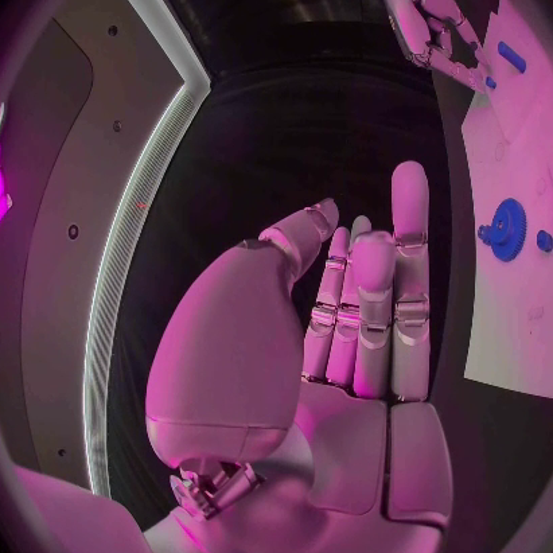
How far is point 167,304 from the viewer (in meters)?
0.972

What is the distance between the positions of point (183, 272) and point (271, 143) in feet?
2.441

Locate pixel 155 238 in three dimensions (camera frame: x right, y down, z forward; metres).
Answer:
(-0.928, -0.227, 1.212)

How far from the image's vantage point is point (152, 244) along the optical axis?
1.216 meters

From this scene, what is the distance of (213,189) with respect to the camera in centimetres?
100.2

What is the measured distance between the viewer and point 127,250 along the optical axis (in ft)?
4.279

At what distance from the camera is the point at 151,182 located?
1.413 m

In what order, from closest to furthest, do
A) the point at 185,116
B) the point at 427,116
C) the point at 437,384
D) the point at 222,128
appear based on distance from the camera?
the point at 437,384 < the point at 427,116 < the point at 222,128 < the point at 185,116

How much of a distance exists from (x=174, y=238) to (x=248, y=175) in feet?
1.953

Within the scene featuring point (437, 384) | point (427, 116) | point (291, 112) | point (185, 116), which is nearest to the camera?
point (437, 384)

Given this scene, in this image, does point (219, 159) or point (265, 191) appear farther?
point (219, 159)

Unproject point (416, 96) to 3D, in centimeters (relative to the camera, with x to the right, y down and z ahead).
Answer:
(70.5, -74.9, 57.6)

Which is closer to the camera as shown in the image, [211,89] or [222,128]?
[222,128]

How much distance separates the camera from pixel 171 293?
97.2 cm

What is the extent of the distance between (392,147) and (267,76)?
1153 mm

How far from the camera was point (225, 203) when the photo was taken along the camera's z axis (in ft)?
3.016

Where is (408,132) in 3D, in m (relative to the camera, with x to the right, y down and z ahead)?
(0.562, -0.503, 0.560)

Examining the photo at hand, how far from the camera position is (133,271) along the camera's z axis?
129.6 cm

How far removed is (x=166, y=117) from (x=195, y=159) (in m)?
0.849

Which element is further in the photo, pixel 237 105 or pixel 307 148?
pixel 237 105

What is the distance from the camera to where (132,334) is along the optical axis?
3.614 ft

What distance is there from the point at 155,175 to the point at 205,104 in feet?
2.608

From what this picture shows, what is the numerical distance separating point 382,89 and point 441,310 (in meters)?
0.970
